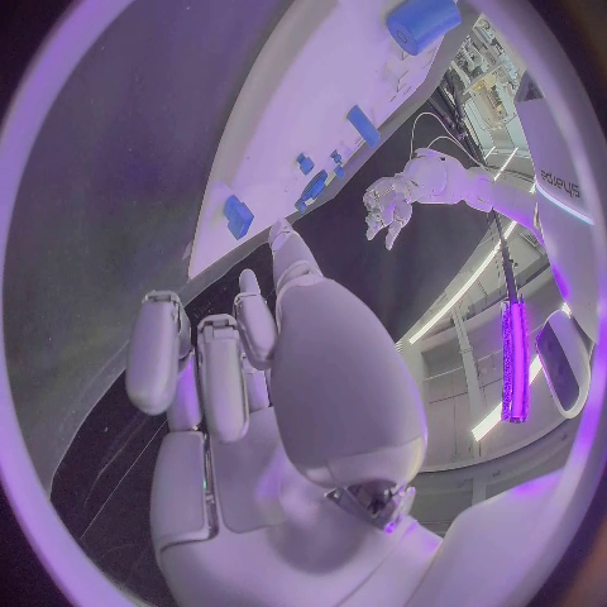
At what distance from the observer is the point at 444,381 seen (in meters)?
2.01

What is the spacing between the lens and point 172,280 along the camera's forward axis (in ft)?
0.46

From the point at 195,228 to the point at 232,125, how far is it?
7.4 centimetres

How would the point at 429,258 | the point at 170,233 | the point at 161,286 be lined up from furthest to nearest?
1. the point at 429,258
2. the point at 161,286
3. the point at 170,233

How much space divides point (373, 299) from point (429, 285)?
0.50 meters

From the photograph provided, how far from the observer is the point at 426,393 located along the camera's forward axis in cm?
209.7

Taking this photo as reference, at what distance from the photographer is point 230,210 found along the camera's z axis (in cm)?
12.6

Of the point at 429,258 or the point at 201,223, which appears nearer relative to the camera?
the point at 201,223

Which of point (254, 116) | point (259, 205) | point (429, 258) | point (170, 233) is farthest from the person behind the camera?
point (429, 258)

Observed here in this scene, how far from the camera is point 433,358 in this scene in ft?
7.43

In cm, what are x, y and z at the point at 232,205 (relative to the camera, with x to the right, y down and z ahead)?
(-5.4, -6.4, 12.5)

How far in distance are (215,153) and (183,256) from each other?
83 mm

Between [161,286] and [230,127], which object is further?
[161,286]

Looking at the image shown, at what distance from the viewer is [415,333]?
2.15 m

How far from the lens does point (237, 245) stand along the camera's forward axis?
23.7 centimetres

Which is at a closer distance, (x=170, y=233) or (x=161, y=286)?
(x=170, y=233)

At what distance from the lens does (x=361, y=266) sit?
121.7cm

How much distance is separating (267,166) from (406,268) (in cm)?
136.5

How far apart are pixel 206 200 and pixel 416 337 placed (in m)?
2.77

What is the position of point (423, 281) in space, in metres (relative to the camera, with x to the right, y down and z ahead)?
(1.007, -0.139, 1.154)

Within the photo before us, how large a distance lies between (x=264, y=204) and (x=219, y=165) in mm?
121

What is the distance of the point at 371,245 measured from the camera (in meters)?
1.15

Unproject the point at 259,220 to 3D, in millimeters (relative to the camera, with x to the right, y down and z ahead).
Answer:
(-56, -97, 236)
